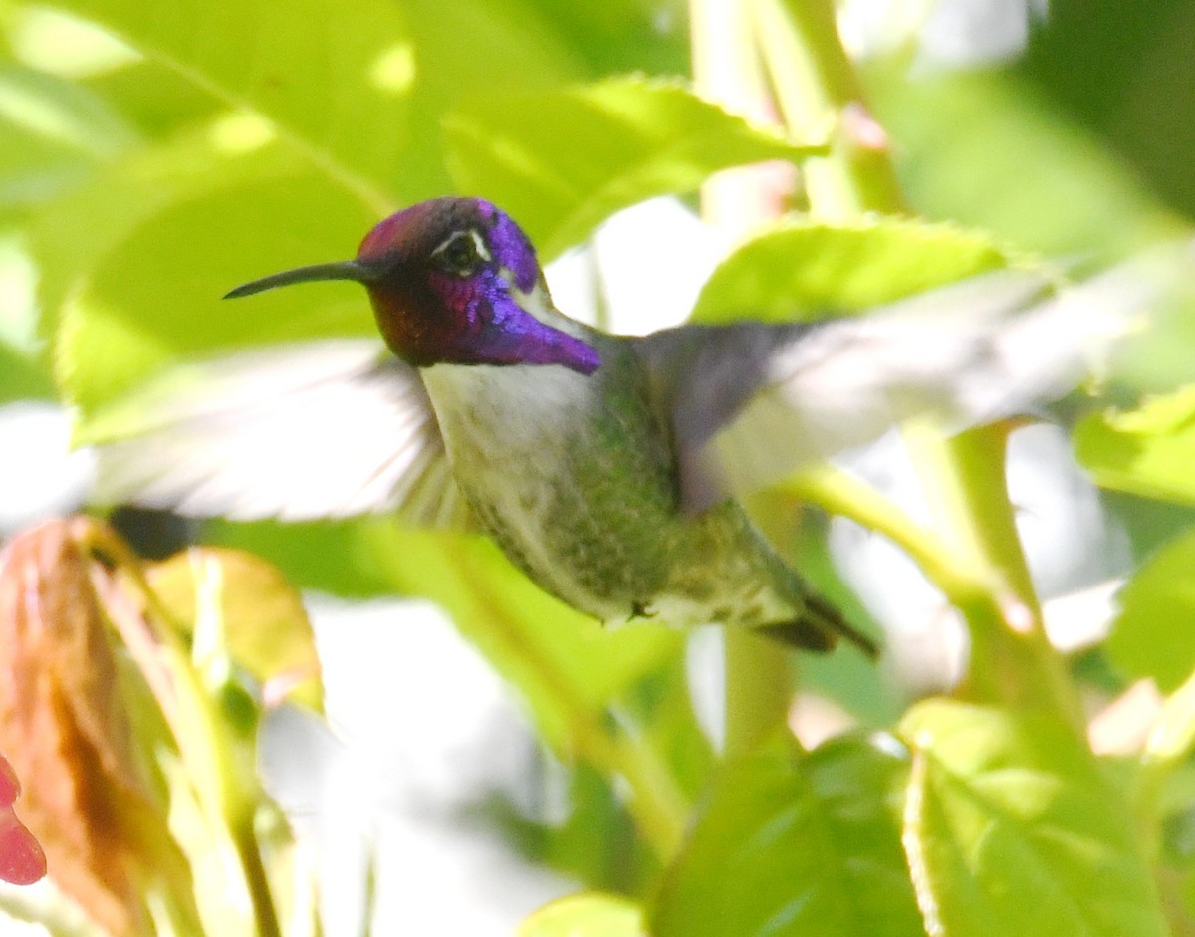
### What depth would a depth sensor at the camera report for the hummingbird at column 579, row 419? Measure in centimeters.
26.2cm

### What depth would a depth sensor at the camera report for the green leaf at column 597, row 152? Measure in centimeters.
23.8cm

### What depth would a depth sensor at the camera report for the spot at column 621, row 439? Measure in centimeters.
26.2cm

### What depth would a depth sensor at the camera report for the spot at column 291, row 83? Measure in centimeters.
25.4cm

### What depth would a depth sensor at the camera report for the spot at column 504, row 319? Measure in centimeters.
25.5cm

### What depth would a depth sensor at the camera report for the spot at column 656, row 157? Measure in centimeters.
23.7cm

